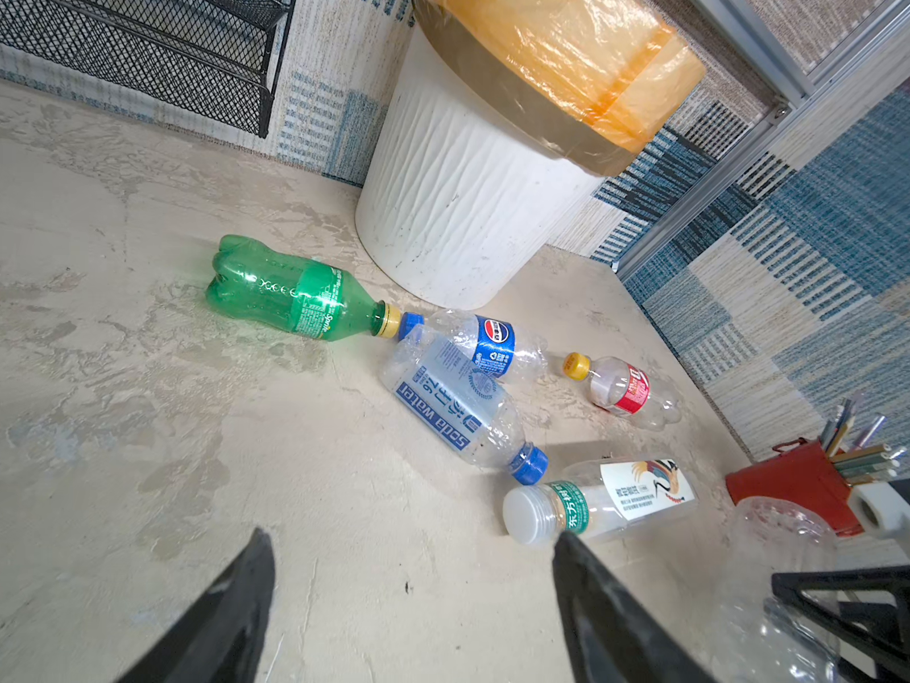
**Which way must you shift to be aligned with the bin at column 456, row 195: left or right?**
Right, judging by the image.

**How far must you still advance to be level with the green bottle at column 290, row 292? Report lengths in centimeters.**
About 22.1 cm along the axis.

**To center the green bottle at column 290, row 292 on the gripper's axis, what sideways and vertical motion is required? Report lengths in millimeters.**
Move the gripper 93 mm left and 22 mm down.

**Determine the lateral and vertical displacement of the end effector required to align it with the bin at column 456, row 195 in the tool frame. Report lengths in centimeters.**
The alignment correction needed for the bin at column 456, row 195 in gripper coordinates is 4.6 cm right and 3.2 cm up.

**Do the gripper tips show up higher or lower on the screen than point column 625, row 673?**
In the photo, the gripper tips appear higher than point column 625, row 673.

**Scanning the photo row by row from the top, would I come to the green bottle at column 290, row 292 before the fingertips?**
Yes.

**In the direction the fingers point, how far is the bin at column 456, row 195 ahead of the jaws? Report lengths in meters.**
0.317 m forward.

